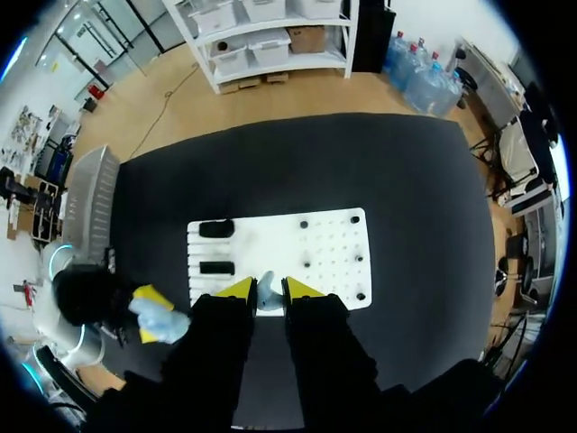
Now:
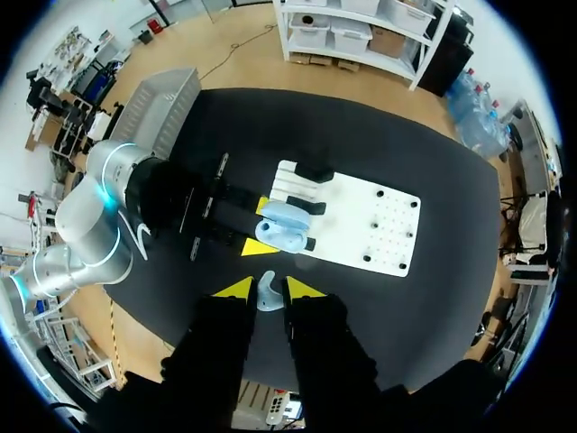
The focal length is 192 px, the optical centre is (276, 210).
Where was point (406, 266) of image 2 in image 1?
[366, 295]
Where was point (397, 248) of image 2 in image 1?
[346, 279]
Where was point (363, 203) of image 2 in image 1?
[285, 242]
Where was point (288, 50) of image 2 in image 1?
[215, 84]
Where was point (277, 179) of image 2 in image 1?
[190, 243]
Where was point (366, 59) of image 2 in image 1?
[292, 65]
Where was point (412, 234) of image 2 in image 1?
[363, 257]
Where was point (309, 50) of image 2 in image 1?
[235, 76]
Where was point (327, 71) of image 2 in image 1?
[259, 91]
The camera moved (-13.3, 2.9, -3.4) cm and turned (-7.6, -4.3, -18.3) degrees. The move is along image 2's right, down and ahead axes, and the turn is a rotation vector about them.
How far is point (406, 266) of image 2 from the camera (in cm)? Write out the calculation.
Match in image 1: (366, 295)
Lens distortion: too large to triangulate
Depth by eye ≈ 28.3 cm
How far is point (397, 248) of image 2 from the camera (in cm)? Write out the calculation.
Match in image 1: (346, 279)
Lens distortion: too large to triangulate
Depth by eye ≈ 30.0 cm
